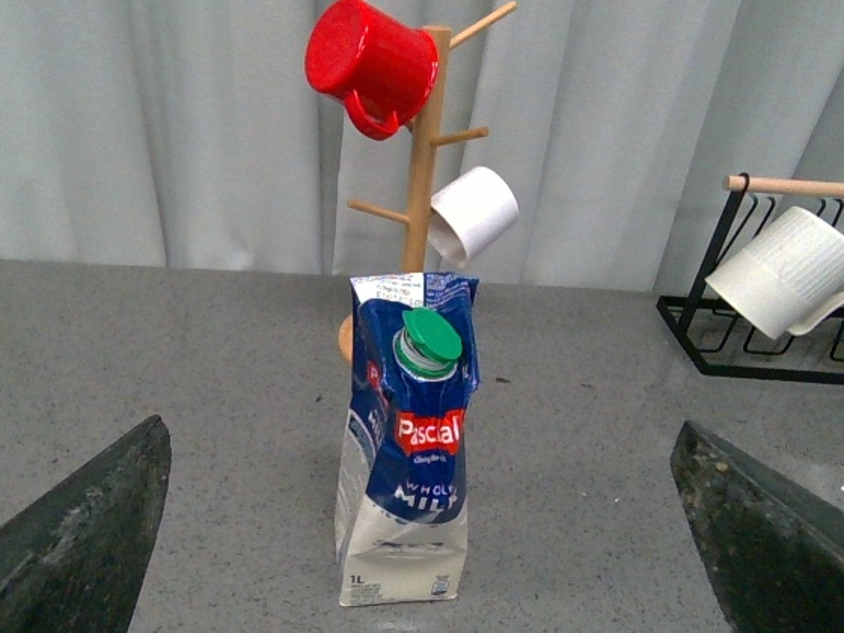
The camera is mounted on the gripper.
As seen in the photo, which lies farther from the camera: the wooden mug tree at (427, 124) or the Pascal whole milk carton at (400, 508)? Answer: the wooden mug tree
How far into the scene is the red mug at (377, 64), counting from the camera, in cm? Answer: 40.0 cm
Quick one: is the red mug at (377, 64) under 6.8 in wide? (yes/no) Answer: yes
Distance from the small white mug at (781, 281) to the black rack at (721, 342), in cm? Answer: 12.6 cm
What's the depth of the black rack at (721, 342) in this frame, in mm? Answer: 631 mm
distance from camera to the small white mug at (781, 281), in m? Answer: 0.519 m
